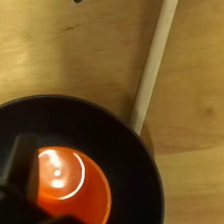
Q: distance from camera to the spot at (156, 65)?
(A) 17.9 centimetres (B) 37.5 centimetres
A: B
Q: What is the distance between the spot at (83, 23) and the spot at (156, 65), measured point to point?
(A) 15.7 centimetres (B) 7.2 centimetres
A: B
Q: Does the spot at (8, 13) lie beyond 63 centimetres of the camera?
(A) No (B) Yes
A: A
Q: what is distance between the spot at (118, 164) and the spot at (8, 13)
(A) 10.3 centimetres (B) 6.8 centimetres (C) 15.7 centimetres
A: C
